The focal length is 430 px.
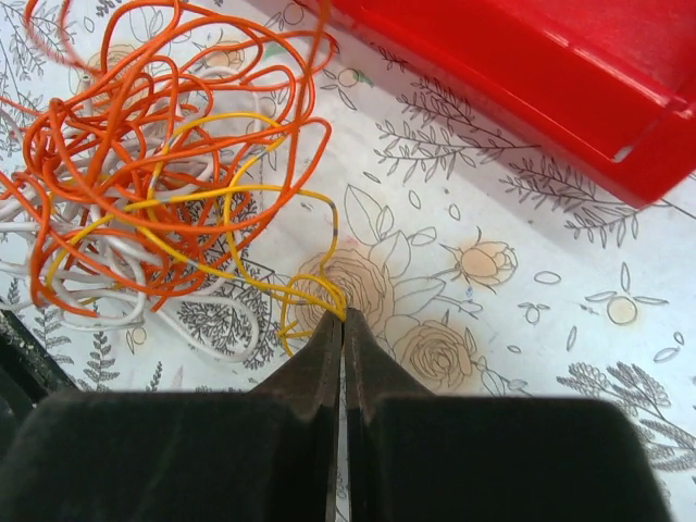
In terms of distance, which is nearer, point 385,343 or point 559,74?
point 559,74

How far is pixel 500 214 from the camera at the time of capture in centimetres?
15.3

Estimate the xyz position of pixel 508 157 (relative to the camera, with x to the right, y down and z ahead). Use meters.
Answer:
(0.058, -0.039, 0.154)

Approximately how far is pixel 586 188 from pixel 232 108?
0.14 m

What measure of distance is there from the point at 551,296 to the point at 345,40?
0.13 m

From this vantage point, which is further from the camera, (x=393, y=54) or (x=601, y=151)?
(x=393, y=54)

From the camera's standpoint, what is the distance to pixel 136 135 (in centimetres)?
16.2

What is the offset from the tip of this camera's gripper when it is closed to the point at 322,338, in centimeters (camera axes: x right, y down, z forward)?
(-0.5, 0.0, -3.6)

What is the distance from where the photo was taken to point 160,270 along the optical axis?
0.15 metres

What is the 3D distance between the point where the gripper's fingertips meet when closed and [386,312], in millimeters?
19

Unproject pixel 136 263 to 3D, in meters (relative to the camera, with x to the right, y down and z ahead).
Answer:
(-0.075, -0.001, 0.151)

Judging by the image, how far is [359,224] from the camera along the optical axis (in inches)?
6.50

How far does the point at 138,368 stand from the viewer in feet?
0.60

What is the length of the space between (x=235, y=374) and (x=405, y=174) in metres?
0.10

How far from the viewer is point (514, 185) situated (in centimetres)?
15.3

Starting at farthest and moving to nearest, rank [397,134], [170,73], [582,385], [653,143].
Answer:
[170,73] > [397,134] > [582,385] > [653,143]

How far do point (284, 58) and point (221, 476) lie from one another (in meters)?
0.18

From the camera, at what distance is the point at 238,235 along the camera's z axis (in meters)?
0.17

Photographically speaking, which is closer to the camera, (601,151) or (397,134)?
(601,151)

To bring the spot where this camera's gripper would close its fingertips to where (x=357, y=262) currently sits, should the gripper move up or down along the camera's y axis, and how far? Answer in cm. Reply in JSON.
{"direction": "up", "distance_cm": 2.0}

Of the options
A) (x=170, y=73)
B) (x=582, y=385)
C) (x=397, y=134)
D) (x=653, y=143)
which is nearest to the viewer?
(x=653, y=143)

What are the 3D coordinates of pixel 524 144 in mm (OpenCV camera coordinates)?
(64, -44, 154)

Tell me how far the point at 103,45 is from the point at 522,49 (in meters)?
0.18

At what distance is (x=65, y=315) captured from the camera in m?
0.19

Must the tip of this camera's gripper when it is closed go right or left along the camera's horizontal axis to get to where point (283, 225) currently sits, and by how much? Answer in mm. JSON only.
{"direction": "left", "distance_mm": 25}

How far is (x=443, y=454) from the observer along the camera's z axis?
0.102 feet

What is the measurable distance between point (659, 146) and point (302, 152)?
0.389ft
